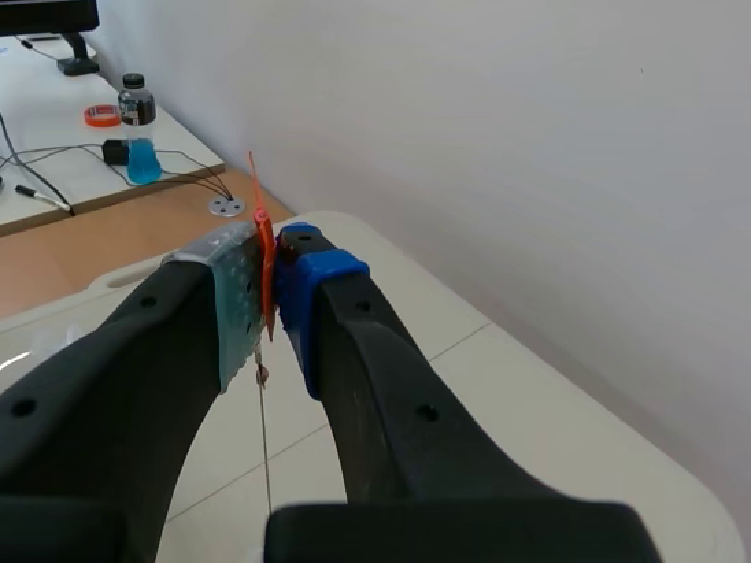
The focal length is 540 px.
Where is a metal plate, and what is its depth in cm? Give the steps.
Pixel: (225, 207)
Opposite edges: (209, 206), (244, 208)
Size in pixels = sqrt((244 - 209)^2 + (208 - 206)^2) = 35 px
Physical size: about 7.2 cm
Depth = focal length * physical size / size in pixels = 540 * 7.2 / 35 = 111.1 cm
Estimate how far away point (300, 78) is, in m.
0.935
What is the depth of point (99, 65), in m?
1.668
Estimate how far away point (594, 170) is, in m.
0.579
